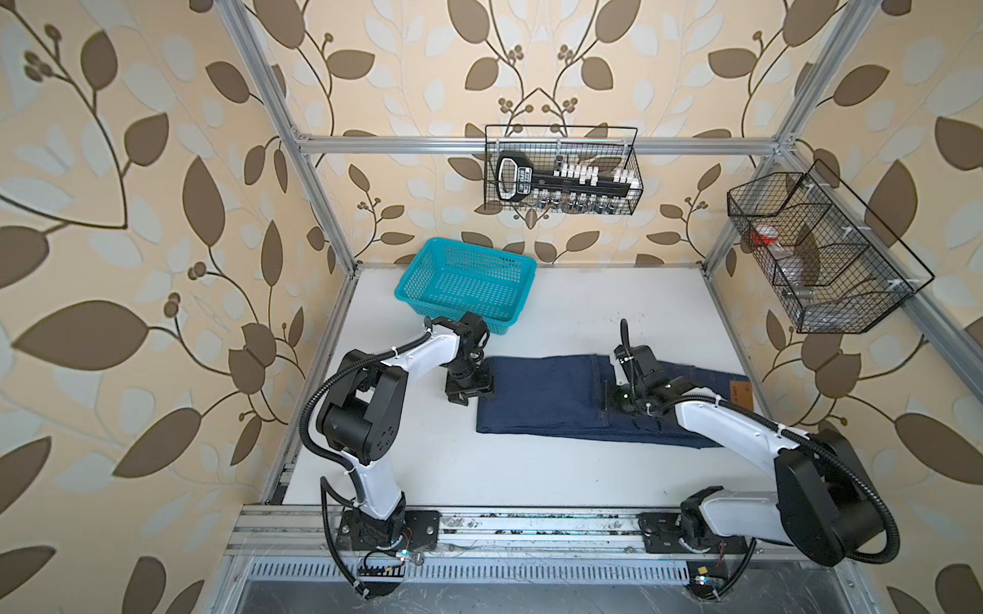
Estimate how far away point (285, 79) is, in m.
0.838
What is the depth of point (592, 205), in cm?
90.4
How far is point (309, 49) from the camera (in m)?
0.795
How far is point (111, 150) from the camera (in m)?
0.524
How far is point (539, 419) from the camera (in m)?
0.894
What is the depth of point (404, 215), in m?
1.115
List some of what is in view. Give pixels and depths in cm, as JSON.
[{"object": "red capped clear container", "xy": [766, 234], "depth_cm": 82.3}, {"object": "black socket tool set", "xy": [562, 186], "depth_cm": 86.0}]
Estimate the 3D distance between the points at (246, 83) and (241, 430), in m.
0.727
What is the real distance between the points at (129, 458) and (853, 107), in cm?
140.2
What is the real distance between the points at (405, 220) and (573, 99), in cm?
57.0
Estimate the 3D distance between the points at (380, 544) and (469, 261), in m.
0.756
